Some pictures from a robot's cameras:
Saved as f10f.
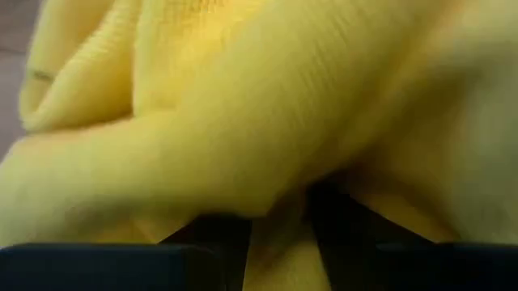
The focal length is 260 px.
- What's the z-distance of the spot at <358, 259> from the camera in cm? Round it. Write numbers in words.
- Seven centimetres.
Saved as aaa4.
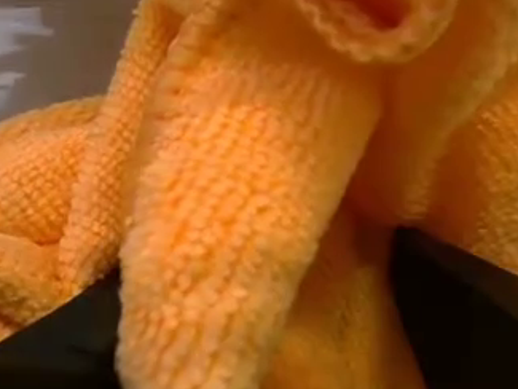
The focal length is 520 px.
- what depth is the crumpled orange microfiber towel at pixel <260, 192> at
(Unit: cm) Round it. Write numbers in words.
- Seven centimetres.
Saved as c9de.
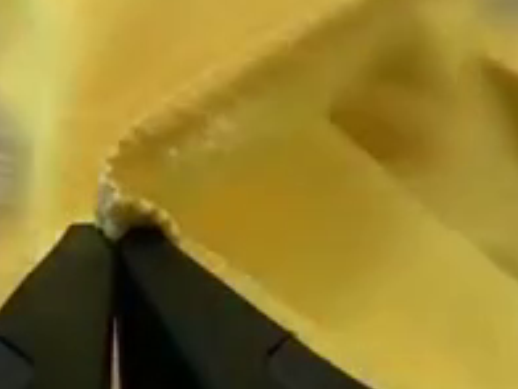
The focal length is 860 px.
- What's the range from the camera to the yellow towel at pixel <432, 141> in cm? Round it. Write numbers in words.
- Twenty-seven centimetres.
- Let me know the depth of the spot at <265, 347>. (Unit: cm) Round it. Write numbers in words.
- Eight centimetres.
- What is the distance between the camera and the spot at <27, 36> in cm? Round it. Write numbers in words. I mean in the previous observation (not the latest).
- Ten centimetres.
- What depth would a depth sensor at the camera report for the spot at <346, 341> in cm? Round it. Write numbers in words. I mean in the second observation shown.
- Nine centimetres.
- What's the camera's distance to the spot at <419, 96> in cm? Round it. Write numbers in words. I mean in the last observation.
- Twenty-six centimetres.
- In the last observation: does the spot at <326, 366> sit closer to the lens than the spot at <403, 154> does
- Yep.
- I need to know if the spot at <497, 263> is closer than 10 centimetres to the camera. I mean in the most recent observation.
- Nope.
